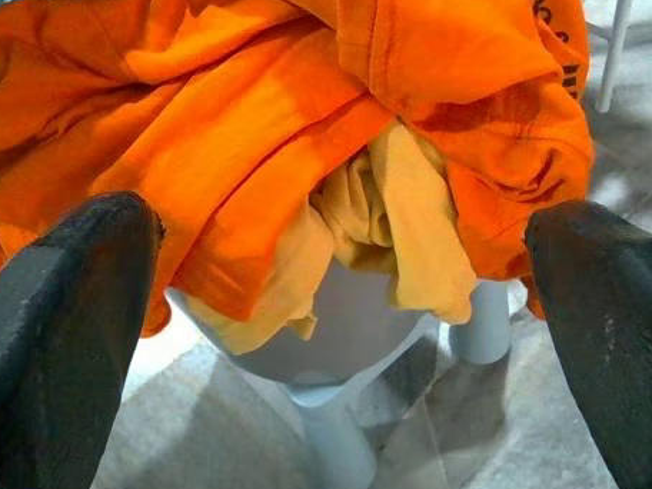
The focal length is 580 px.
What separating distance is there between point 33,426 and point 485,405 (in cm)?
79.9

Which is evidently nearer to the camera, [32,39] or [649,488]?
[649,488]

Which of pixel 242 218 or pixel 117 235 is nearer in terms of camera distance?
pixel 117 235

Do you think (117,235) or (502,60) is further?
(502,60)

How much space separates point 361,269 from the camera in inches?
11.05

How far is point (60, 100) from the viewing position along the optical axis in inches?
10.66

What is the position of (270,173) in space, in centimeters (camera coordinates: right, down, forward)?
(-2.3, -3.0, 24.1)

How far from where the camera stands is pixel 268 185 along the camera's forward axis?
240 mm

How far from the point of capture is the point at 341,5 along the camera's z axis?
0.737 ft

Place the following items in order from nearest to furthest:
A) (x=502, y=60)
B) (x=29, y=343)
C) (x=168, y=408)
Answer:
(x=29, y=343), (x=502, y=60), (x=168, y=408)

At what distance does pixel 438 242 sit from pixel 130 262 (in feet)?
0.635

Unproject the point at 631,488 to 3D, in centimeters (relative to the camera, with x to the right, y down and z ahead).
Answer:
(3.9, 3.1, 7.4)

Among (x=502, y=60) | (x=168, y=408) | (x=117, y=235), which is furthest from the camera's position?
(x=168, y=408)

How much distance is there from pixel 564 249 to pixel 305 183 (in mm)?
164

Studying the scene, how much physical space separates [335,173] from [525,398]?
644mm

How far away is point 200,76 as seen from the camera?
0.261 m

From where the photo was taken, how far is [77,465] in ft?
0.238

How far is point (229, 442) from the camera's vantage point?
0.813 m

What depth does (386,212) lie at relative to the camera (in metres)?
0.260

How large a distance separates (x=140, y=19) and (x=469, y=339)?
2.089 ft

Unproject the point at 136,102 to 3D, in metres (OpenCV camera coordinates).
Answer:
(-0.089, -0.067, 0.270)

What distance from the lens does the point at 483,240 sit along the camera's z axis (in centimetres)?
26.0

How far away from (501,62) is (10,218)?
239 millimetres
